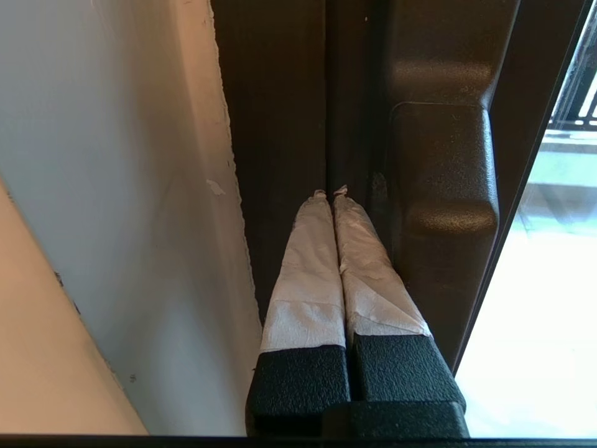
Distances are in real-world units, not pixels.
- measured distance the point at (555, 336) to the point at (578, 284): 0.26 metres
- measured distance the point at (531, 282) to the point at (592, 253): 0.31 metres
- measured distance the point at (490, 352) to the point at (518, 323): 0.17 metres
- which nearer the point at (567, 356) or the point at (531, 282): the point at (567, 356)
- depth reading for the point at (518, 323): 1.37 metres
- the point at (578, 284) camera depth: 1.45 metres
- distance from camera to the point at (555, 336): 1.32 metres
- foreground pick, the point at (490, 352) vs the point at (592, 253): the point at (490, 352)
